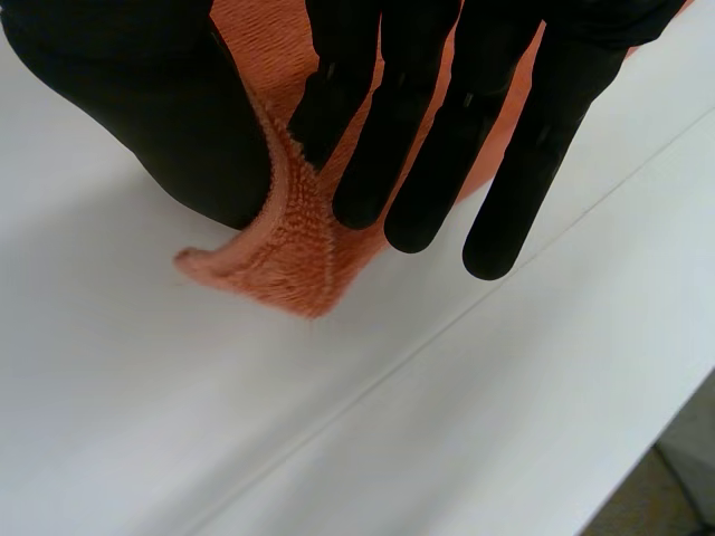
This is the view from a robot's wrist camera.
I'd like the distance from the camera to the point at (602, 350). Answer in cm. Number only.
23.4
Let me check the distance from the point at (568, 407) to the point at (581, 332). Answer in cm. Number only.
4.0
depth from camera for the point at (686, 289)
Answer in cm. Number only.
25.2
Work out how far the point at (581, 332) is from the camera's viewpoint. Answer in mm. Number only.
232
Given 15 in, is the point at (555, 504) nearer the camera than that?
Yes
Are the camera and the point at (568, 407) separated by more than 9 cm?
Yes
